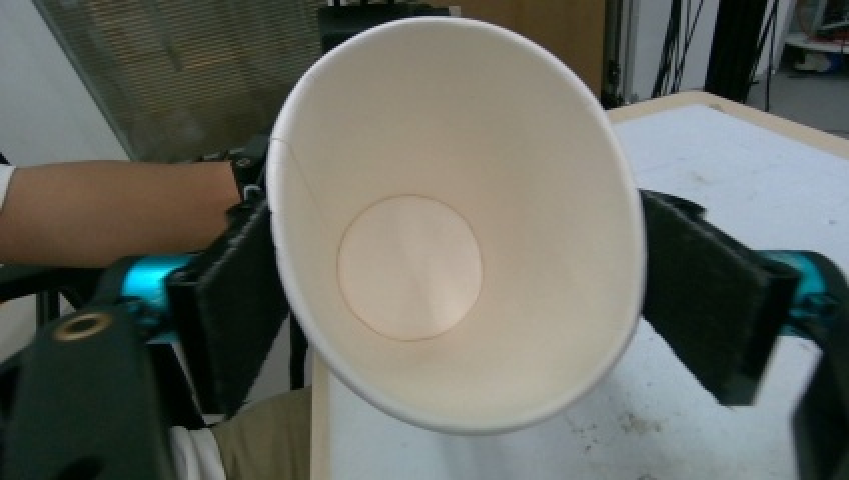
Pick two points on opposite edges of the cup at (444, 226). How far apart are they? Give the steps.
Physical span ≈ 7.7 cm
Opposite edges: (280, 252), (638, 197)
Span in pixels = √((638 - 280)² + (252 - 197)²) = 362 px
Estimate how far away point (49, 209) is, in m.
0.331
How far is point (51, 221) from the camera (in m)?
0.332
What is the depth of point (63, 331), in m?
0.065
